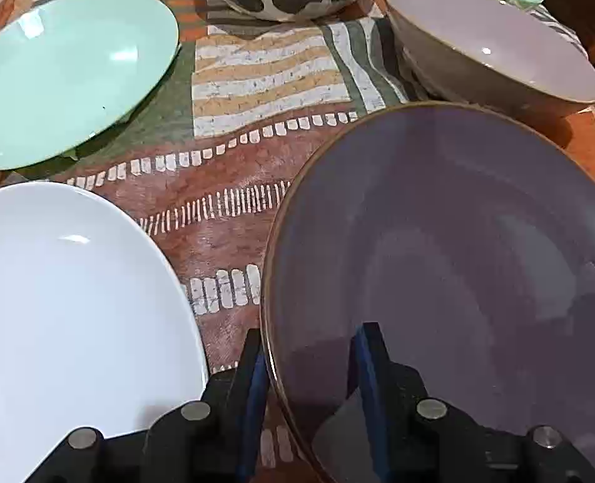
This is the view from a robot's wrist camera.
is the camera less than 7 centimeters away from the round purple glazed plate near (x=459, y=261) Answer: no
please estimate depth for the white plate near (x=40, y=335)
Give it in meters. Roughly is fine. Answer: 0.14 meters
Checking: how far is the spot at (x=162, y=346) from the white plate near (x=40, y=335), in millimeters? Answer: 65 millimeters
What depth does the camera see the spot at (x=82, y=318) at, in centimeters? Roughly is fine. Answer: 15 centimeters
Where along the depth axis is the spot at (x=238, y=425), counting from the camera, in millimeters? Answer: 76 millimeters
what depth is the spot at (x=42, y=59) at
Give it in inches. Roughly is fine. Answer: 9 inches
